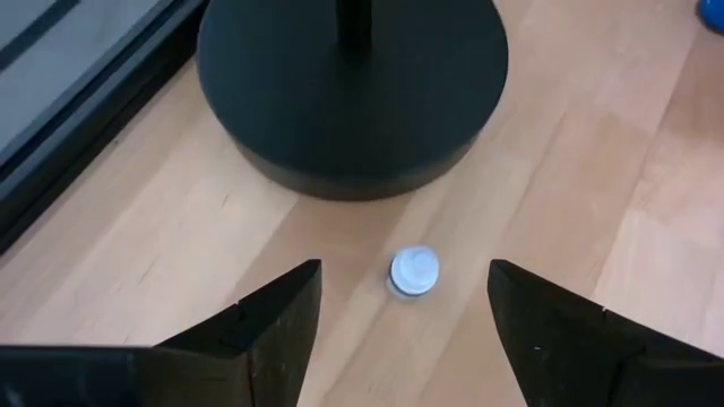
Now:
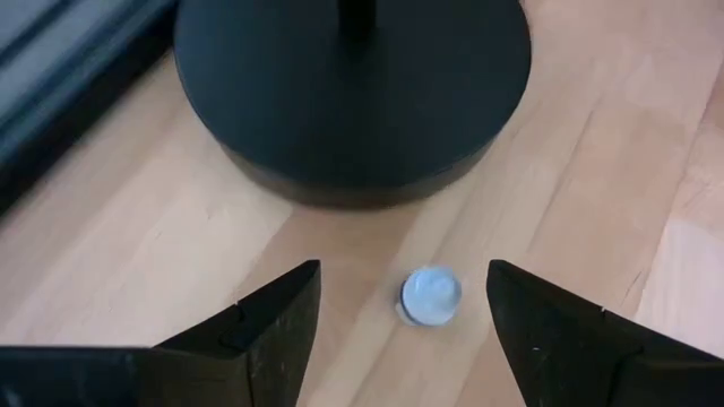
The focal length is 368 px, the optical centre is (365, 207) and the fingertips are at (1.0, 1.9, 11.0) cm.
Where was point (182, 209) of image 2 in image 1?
[199, 200]
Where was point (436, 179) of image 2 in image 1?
[423, 173]
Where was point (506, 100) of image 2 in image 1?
[486, 99]
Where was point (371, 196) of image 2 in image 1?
[365, 188]
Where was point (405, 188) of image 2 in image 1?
[395, 181]
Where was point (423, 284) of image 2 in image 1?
[407, 259]
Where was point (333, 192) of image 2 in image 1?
[332, 185]
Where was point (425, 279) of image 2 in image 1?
[409, 255]
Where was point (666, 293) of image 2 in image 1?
[621, 275]
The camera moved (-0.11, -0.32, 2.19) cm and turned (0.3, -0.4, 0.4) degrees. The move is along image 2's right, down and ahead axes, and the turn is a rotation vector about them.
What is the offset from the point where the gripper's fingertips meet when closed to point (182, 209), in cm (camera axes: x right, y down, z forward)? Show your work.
In image 1: (199, 200)
Lens distortion: small
Corrected for the turn = (199, 200) rotated by (-0.3, 0.4, -0.4) degrees = (202, 203)
Shift in x = 202 − 182 = 20 px
Pixels from centre = 202 − 365 = -163 px
Depth = (focal length × move right − pixels from centre × move ahead) ÷ shift = (368 × (-0.11) − (-163) × 2.19) ÷ 20 = (-40.48 − (-356.97)) ÷ 20 = 316.49 ÷ 20 = 15.8 cm
Right of the camera = (x − centre x) × depth ÷ focal length = (182 − 365) × 15.8 ÷ 368 = -7.9 cm
Down from the camera = (y − centre y) × depth ÷ focal length = (209 − 207) × 15.8 ÷ 368 = 0.1 cm
From the fingertips = (right, down, depth) − fingertips = (-7.9, 0.1, 15.8) − (1.0, 1.9, 11.0) = (-8.9, -1.8, 4.8) cm
Would the fingertips close on that exact spot? no
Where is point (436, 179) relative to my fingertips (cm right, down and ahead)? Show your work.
In image 1: (423, 173)
Lens distortion: small, but the point shifts too little to triangulate reliably
Depth ≈ 14.4 cm
Right of the camera = (x − centre x) × depth ÷ focal length = (436 − 365) × 14.4 ÷ 368 = 2.8 cm
Down from the camera = (y − centre y) × depth ÷ focal length = (179 − 207) × 14.4 ÷ 368 = -1.1 cm
From the fingertips = (right, down, depth) − fingertips = (2.8, -1.1, 14.4) − (1.0, 1.9, 11.0) = (1.8, -3.0, 3.4) cm
Would the fingertips close on that exact spot? no
